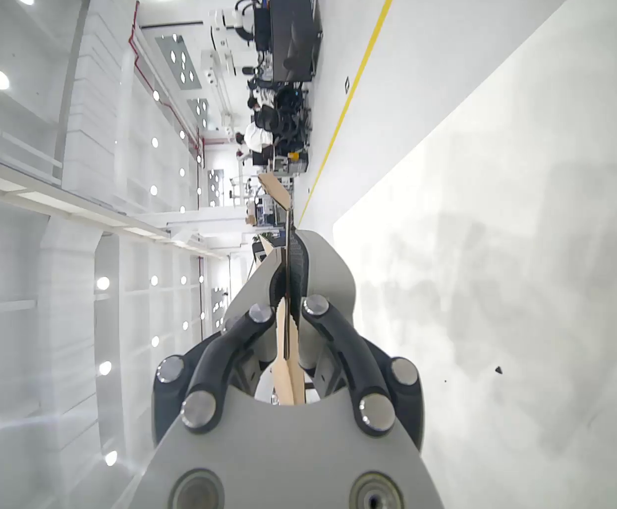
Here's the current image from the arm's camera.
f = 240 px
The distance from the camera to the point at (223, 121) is 6.36 meters.
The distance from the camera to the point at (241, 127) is 6.47 meters.
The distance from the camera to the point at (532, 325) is 0.20 meters.
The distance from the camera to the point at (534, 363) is 0.20 meters.
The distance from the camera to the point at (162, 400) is 0.06 meters.
